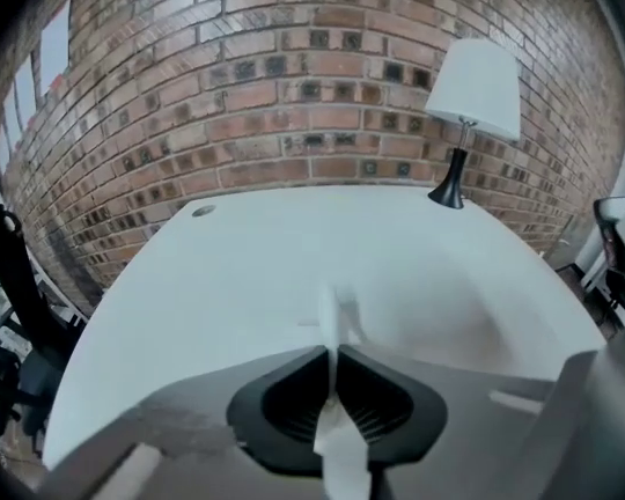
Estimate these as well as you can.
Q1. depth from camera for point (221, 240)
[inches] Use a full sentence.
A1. The estimated depth of point (221, 240) from the camera is 10.9 in.

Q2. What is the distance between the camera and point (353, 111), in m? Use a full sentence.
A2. From where the picture was taken, point (353, 111) is about 0.343 m away.

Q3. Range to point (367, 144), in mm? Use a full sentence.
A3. Along the camera's viewing axis, point (367, 144) is 391 mm out.

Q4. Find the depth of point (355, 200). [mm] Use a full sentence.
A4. The camera is separated from point (355, 200) by 367 mm.

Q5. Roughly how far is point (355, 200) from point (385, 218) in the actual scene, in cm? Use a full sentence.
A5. The actual distance between point (355, 200) and point (385, 218) is close to 9.0 cm.

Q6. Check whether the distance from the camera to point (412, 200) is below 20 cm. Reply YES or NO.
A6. NO

